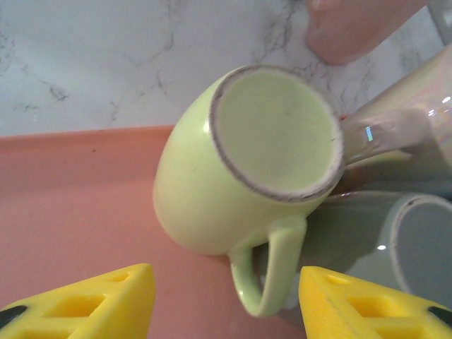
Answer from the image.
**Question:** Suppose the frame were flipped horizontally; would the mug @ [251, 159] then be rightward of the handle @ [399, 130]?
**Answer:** yes

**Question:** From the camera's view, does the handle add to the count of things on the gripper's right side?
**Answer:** yes

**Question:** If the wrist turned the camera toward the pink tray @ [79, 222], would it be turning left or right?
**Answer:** left

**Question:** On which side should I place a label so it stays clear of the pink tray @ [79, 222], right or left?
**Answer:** right

